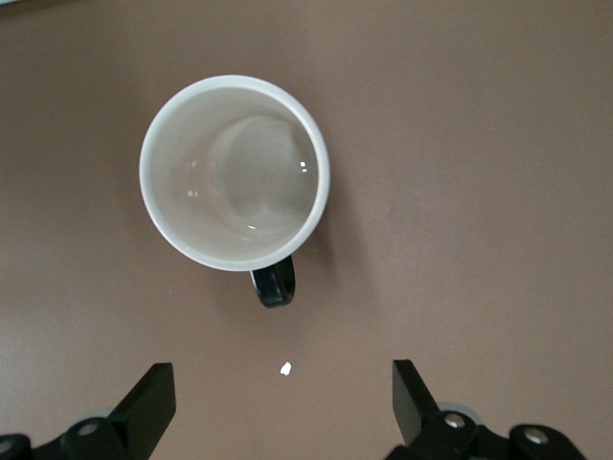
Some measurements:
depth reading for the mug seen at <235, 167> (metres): 0.269
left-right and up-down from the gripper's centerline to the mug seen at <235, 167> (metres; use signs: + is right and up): (-0.041, +0.094)
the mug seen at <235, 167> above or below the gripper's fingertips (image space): above
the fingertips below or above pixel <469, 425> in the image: above
